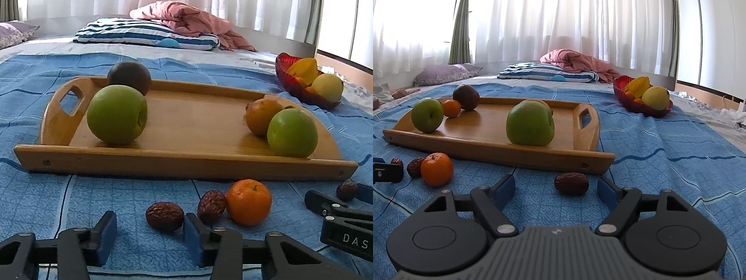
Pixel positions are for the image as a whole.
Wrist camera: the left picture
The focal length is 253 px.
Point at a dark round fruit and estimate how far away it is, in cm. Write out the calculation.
Location: (128, 77)
Edges: (110, 69), (151, 82)
Span in the image = √((151 - 110)² + (82 - 69)²) = 43 px
True span ≈ 6.0 cm
Depth = focal length · true span / span in the image = 253 · 6.0 / 43 = 35.3 cm
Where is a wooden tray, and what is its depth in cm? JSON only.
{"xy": [193, 116], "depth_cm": 33.9}
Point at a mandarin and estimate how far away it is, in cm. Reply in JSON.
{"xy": [248, 202], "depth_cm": 17.0}
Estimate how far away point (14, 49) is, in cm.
98.9
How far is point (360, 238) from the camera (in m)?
0.12
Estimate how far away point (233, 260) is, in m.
0.07
